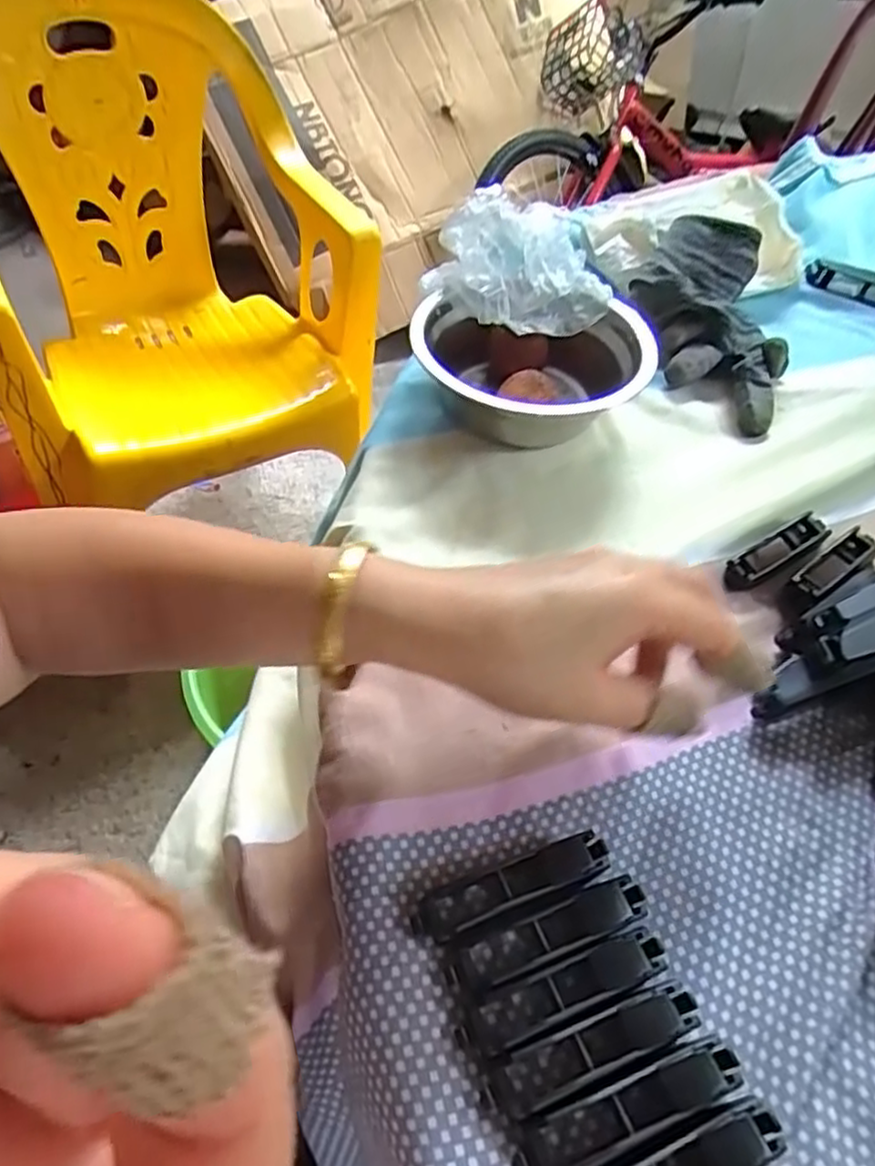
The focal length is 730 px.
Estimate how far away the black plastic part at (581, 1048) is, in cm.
23.7
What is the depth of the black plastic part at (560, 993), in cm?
24.8
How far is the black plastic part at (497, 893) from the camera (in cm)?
26.7
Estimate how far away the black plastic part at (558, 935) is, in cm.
25.8
